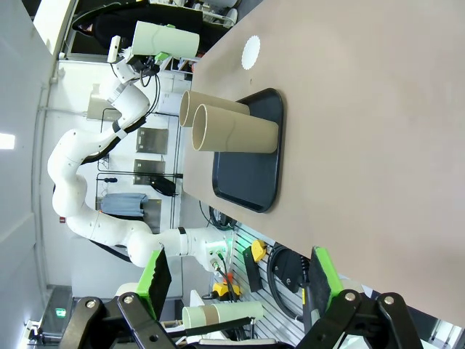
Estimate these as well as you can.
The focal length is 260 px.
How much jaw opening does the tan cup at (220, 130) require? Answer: 7.1cm
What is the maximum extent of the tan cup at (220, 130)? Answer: 16.6cm
